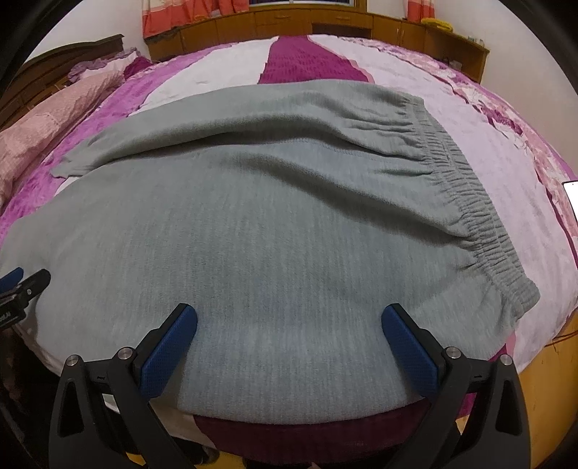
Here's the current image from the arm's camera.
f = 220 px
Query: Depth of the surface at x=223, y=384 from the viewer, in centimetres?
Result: 7.8 cm
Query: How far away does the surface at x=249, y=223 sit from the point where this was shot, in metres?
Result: 0.121 m
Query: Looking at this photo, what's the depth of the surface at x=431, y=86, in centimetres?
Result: 26.7 cm
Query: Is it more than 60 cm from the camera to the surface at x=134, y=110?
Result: no
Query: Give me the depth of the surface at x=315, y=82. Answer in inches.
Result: 9.0 in
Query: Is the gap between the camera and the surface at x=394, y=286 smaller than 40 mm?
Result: no
